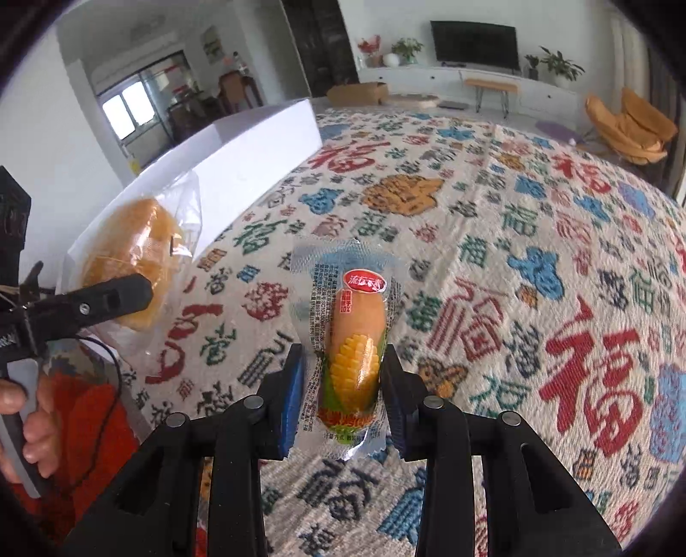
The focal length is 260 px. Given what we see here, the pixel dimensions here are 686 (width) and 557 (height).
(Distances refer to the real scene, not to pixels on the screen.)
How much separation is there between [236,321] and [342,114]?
0.592 meters

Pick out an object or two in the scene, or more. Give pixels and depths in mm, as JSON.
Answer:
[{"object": "small corn-printed sausage packet", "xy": [350, 343], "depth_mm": 96}, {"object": "bread packet", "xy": [133, 257], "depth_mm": 135}, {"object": "white box", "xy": [257, 150], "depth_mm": 332}]

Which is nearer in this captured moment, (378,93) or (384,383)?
(384,383)

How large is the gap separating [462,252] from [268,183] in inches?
11.55

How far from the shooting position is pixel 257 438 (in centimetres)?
6.2

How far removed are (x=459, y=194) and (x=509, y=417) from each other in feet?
0.893

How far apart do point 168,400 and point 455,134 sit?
55.5 centimetres

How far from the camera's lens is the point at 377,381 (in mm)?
97

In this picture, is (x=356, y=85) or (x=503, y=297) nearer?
(x=503, y=297)

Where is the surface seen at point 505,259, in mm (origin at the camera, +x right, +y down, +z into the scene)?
(148, -22, 203)

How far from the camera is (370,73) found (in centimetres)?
224.8

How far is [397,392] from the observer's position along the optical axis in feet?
0.264

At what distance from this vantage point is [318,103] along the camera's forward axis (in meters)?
2.825

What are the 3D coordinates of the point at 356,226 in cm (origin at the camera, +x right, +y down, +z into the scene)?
(1.8, -6.0, 27.4)

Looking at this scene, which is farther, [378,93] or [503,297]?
[378,93]

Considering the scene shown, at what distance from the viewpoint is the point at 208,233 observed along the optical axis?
31.3cm

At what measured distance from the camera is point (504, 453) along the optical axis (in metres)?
0.049

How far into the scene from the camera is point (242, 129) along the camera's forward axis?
0.481 metres
